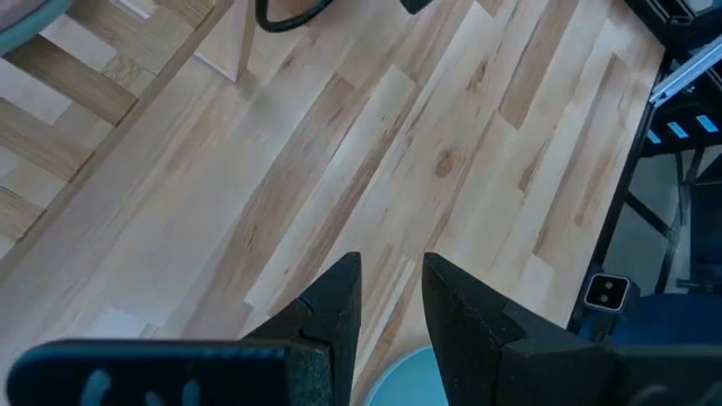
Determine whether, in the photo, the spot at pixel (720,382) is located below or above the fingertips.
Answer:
below
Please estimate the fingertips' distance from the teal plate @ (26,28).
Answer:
14.0 cm
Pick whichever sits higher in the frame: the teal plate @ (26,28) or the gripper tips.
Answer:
the teal plate @ (26,28)
